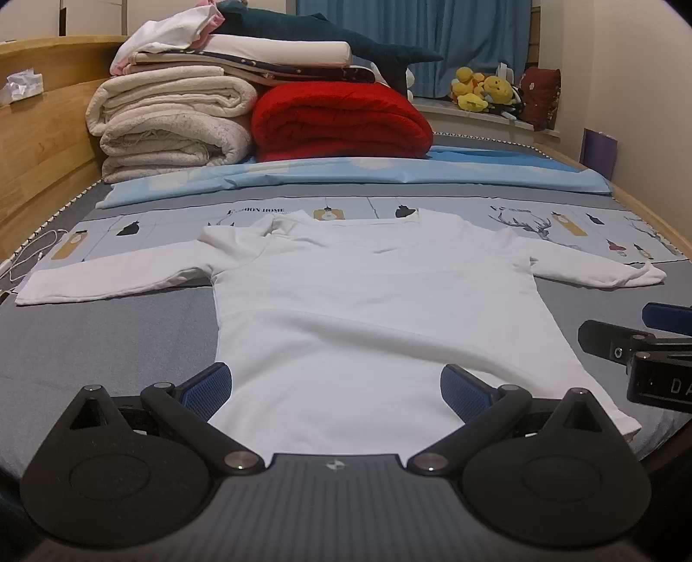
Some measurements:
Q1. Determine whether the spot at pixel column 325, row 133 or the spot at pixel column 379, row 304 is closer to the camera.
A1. The spot at pixel column 379, row 304.

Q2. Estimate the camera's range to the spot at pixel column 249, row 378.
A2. Around 312 millimetres.

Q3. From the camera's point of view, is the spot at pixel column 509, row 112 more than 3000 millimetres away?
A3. No.

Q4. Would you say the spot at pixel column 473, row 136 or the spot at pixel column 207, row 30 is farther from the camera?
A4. The spot at pixel column 473, row 136.

